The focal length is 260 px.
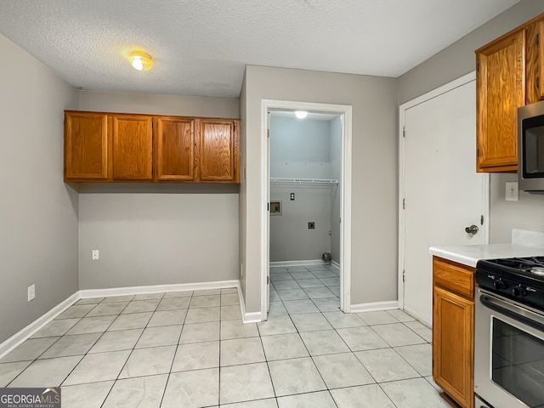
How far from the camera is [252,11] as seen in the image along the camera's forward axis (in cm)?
185

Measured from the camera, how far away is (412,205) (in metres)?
2.71

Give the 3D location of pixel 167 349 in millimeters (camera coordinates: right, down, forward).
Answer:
(-844, 1182, 2146)

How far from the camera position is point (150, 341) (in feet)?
7.48

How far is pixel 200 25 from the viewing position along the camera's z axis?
200 centimetres

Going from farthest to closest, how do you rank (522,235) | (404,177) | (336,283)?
(336,283) → (404,177) → (522,235)

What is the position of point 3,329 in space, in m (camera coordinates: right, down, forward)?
(-2.13, 0.99, 2.10)

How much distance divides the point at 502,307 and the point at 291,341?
1.55 m

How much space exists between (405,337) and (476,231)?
42.5 inches

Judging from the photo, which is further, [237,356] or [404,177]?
[404,177]

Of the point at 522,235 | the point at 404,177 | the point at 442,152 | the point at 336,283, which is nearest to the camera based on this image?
the point at 522,235

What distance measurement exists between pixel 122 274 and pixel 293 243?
2.69m

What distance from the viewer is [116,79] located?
9.64 ft

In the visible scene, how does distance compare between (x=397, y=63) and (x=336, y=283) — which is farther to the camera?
(x=336, y=283)

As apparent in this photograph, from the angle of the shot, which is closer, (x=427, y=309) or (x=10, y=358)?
(x=10, y=358)

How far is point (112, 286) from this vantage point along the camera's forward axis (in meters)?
3.34

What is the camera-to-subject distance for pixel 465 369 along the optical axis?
1427mm

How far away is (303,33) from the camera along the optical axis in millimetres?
2105

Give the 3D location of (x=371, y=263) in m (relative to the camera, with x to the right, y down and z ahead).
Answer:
(1.09, 0.65, 2.90)

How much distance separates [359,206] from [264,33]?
1.87 metres

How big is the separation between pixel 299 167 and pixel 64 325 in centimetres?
381

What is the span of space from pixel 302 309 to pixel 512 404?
1898mm

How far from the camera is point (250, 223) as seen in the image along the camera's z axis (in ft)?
8.68
